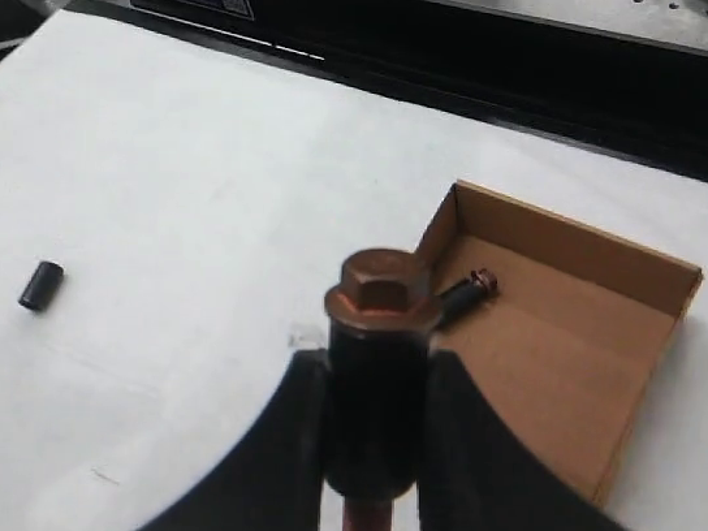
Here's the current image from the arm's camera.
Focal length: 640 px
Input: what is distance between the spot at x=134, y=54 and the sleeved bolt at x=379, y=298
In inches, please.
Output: 21.9 in
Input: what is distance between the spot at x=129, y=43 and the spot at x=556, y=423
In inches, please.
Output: 19.5 in
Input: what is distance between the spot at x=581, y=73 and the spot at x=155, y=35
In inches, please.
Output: 15.0 in
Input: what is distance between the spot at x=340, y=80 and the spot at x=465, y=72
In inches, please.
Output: 4.0 in
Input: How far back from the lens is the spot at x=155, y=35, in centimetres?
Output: 58.3 cm
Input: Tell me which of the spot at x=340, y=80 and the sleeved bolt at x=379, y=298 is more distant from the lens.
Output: The spot at x=340, y=80
